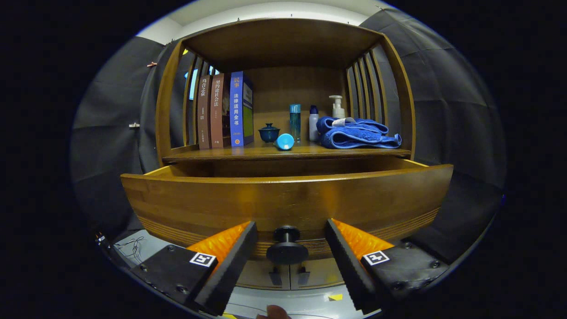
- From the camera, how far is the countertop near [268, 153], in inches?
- 10.3 inches
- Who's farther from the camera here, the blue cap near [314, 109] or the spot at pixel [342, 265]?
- the blue cap near [314, 109]
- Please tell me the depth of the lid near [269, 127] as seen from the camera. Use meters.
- 0.480 meters
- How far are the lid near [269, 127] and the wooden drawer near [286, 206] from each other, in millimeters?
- 386 millimeters
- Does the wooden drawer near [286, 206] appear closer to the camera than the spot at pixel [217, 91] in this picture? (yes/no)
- yes
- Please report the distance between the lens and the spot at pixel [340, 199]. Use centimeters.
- 13.4 centimeters
